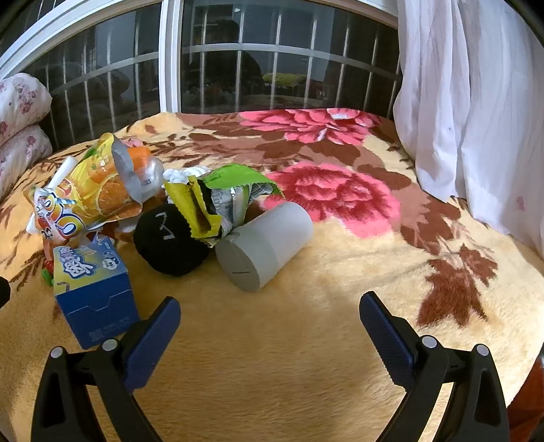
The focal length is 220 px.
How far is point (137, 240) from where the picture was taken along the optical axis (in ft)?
0.494

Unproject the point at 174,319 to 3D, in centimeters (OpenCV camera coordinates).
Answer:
(-4.8, 4.8, 9.4)

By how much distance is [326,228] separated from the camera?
0.782 ft

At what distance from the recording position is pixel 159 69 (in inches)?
16.04

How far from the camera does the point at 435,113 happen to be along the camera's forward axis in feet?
0.959

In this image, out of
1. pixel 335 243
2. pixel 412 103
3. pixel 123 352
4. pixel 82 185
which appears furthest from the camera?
pixel 412 103

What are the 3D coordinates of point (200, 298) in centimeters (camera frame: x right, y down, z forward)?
(-5.5, 5.9, 15.7)

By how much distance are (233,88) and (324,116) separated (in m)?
0.289

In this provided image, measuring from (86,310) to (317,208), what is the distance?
0.810 ft

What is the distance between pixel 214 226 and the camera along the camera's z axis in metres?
0.129

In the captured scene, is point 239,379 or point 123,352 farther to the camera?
point 239,379

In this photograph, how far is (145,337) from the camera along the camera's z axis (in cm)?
6.6

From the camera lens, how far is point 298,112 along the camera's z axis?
1.761 feet

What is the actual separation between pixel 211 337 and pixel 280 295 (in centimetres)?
6.3

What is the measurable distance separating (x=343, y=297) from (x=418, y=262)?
4.47 inches

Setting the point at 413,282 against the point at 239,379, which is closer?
the point at 239,379

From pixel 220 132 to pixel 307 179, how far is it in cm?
25.0

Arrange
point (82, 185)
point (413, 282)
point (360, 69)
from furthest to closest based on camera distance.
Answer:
point (360, 69), point (413, 282), point (82, 185)

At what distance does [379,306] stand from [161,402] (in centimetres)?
12.8

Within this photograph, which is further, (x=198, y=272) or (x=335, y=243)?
(x=335, y=243)

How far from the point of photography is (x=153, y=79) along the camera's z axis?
514 mm

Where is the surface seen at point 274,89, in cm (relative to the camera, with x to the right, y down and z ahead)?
(0.9, -41.2, 60.6)

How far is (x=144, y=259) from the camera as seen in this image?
18.2 centimetres
